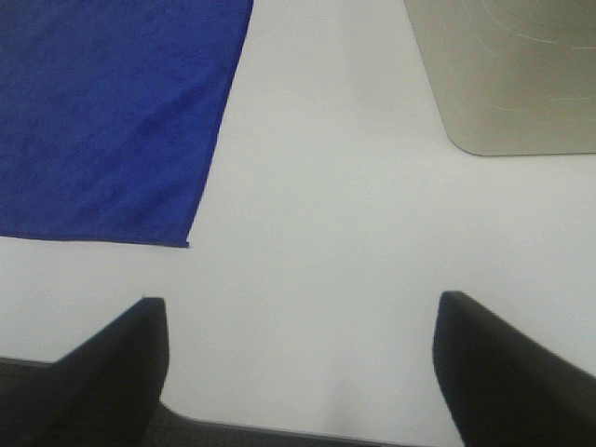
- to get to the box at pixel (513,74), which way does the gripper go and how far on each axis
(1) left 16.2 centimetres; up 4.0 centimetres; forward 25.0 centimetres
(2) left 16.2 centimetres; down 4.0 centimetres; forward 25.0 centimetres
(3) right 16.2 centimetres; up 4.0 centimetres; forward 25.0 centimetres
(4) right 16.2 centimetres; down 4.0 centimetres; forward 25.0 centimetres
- (3)
